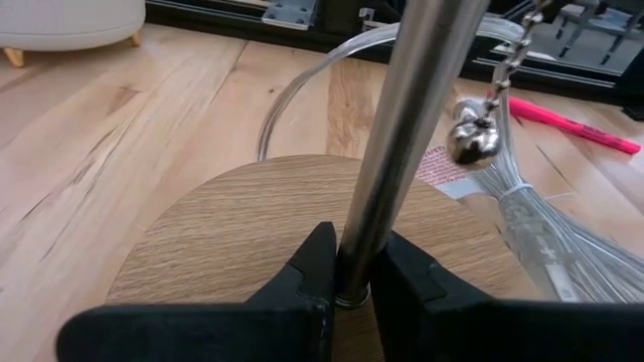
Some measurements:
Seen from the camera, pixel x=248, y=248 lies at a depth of 110 millimeters.
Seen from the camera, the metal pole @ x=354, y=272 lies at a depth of 88 millimeters.
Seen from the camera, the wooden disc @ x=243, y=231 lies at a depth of 114 millimeters.
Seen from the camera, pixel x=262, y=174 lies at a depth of 135 millimeters.
